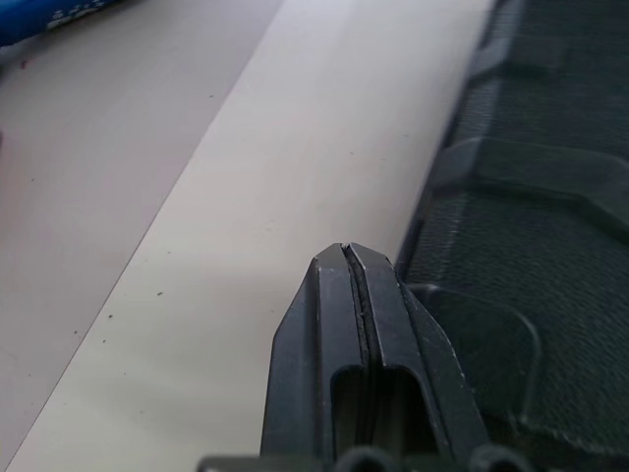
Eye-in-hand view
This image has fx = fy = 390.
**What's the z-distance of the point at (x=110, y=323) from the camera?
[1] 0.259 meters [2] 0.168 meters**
2

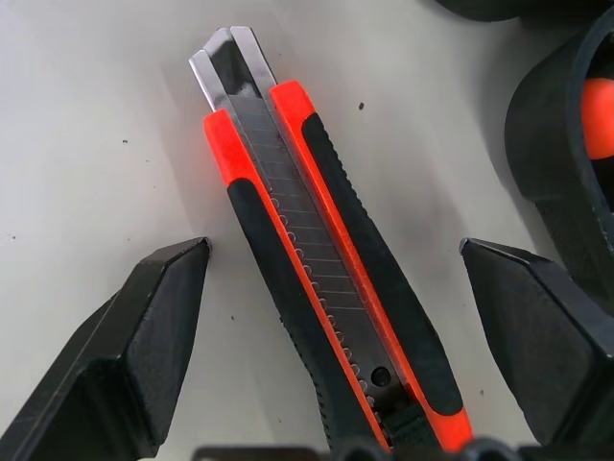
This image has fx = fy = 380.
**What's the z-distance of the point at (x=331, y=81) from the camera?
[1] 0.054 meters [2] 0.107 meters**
2

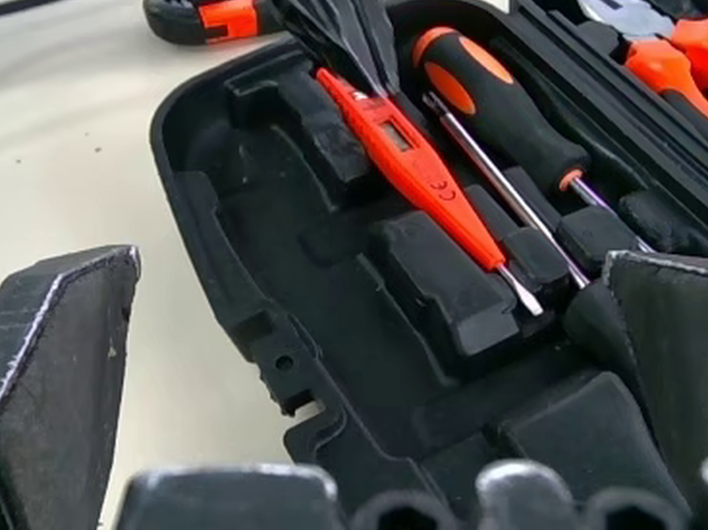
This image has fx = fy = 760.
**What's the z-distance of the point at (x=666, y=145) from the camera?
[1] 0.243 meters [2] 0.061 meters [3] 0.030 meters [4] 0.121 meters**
1

